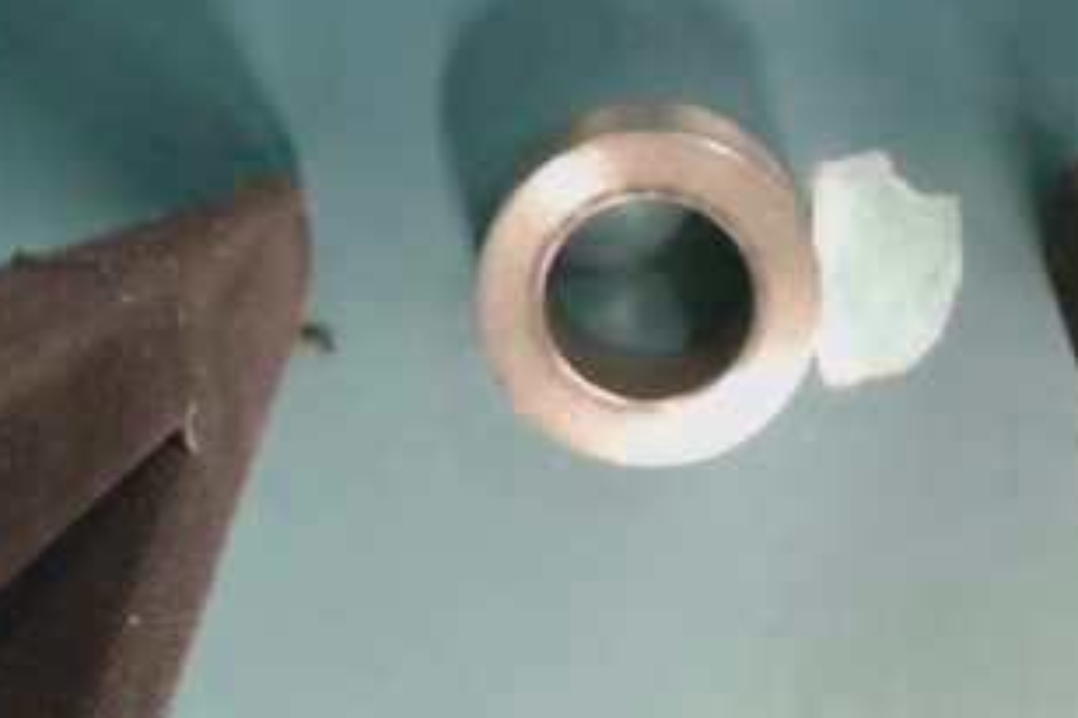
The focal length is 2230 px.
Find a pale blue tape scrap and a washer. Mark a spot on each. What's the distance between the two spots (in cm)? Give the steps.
Pale blue tape scrap: at (887, 271), depth ≈ 17.0 cm
Washer: at (645, 285), depth ≈ 16.9 cm
Offset across the image ≈ 1.8 cm
Depth offset = 17.0 - 16.9 = 0.1 cm
Total distance = sqrt(offset across the image^2 + depth offset^2) = sqrt(1.8^2 + 0.1^2) = 1.8 cm
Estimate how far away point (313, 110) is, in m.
0.17
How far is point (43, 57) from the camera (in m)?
0.17
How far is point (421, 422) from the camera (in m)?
0.17
